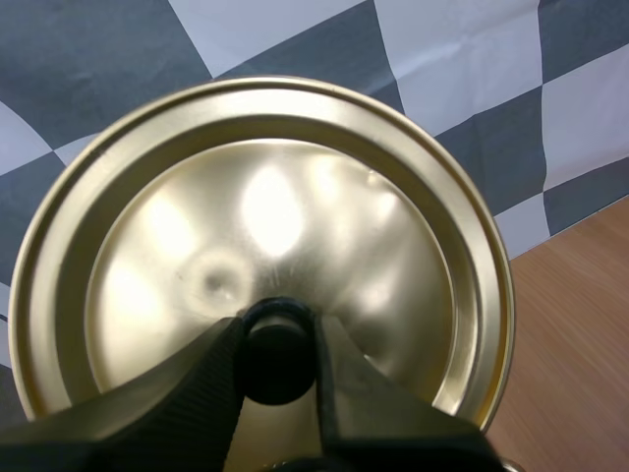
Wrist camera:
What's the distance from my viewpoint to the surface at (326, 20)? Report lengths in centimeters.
Depth: 33.2 cm.
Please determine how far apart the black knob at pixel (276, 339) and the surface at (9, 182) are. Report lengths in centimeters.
Somewhere around 35.5 cm.
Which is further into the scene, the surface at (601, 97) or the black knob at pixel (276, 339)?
That's the surface at (601, 97).
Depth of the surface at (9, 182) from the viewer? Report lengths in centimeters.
Around 33.7 cm.
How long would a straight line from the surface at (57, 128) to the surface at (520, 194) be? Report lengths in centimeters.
About 52.4 cm.
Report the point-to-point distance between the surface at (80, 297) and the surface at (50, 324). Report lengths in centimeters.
Estimated: 1.3 cm.
